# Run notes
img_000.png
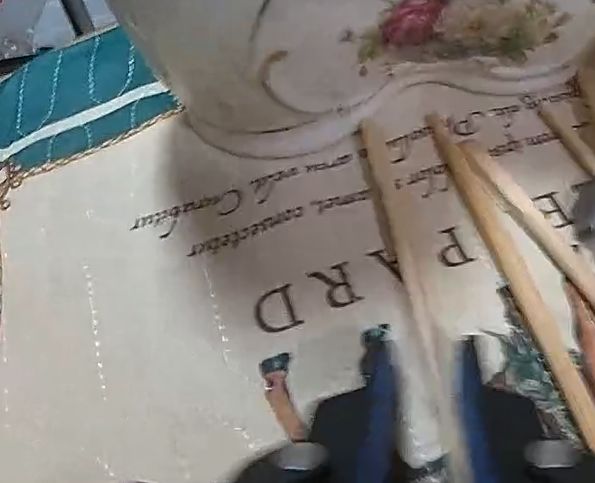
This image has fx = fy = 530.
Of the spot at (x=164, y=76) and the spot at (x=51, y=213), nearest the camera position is the spot at (x=164, y=76).
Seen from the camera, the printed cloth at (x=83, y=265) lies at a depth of 6.3 in.
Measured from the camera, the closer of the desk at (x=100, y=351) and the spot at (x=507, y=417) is the spot at (x=507, y=417).
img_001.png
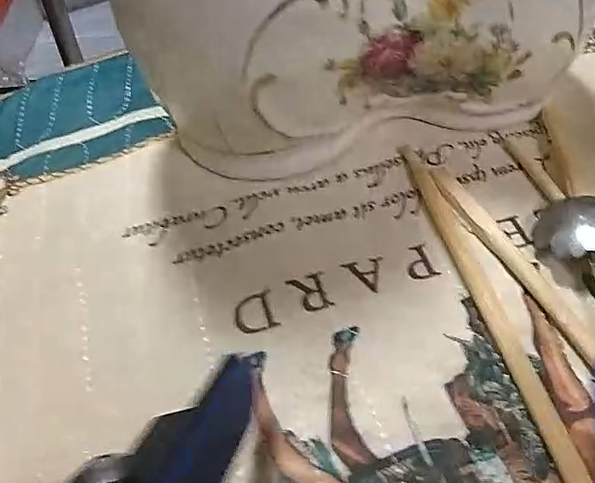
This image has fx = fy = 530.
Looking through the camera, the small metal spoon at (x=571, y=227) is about 5.6 in away.
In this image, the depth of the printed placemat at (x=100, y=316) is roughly 6.2 in.
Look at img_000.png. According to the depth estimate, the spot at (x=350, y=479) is 3.1 in from the camera.
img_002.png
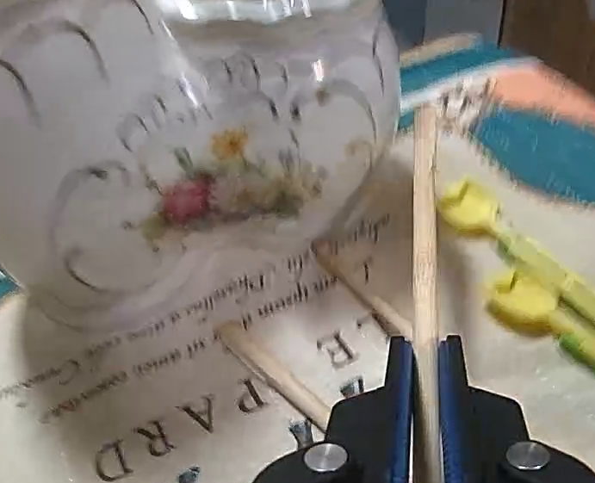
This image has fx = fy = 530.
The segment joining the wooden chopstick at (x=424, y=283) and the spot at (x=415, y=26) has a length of 34.2 in.
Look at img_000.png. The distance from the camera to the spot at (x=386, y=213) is 5.9 in.
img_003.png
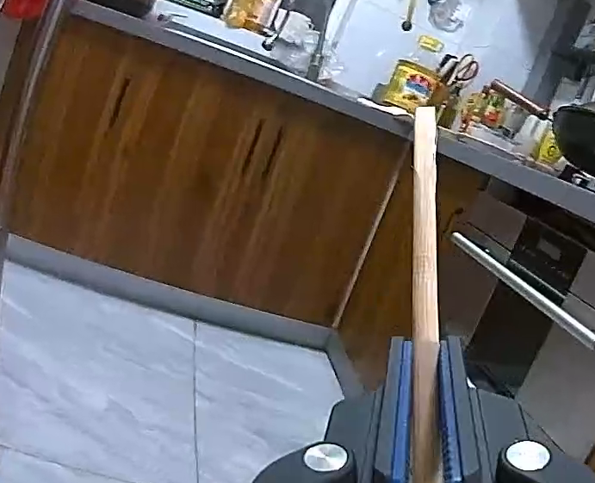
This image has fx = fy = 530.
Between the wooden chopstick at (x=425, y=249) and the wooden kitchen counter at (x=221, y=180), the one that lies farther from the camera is the wooden kitchen counter.
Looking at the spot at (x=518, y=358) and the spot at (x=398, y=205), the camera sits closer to the spot at (x=518, y=358).
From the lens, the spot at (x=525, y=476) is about 2.7 in away.
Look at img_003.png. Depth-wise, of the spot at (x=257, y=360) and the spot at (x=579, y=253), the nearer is the spot at (x=579, y=253).
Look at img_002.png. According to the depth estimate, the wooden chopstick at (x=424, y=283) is 5.3 in from the camera.
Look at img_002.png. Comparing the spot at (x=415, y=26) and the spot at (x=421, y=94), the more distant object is the spot at (x=415, y=26).
